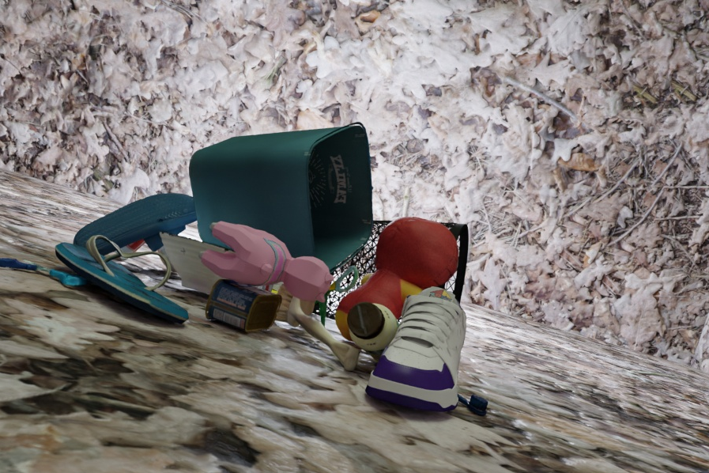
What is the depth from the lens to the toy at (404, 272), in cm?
103.2
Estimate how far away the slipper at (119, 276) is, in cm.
88.6
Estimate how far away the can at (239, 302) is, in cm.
91.5
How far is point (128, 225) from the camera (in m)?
1.12
